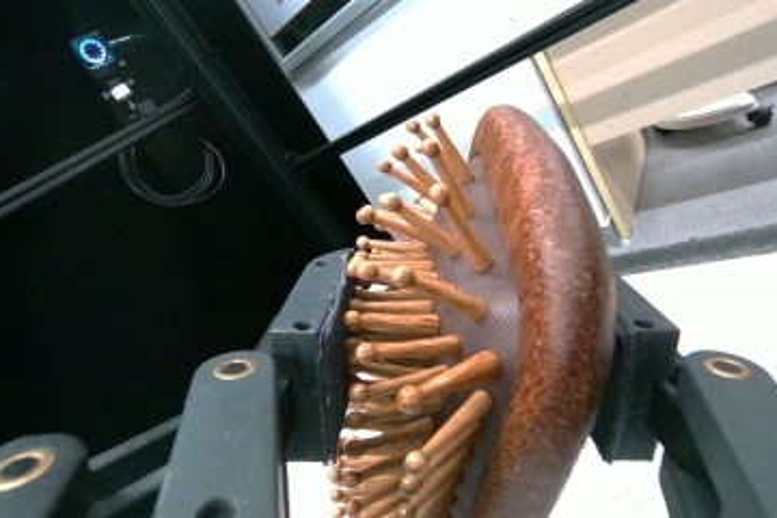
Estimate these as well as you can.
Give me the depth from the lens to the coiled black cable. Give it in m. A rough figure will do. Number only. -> 1.36
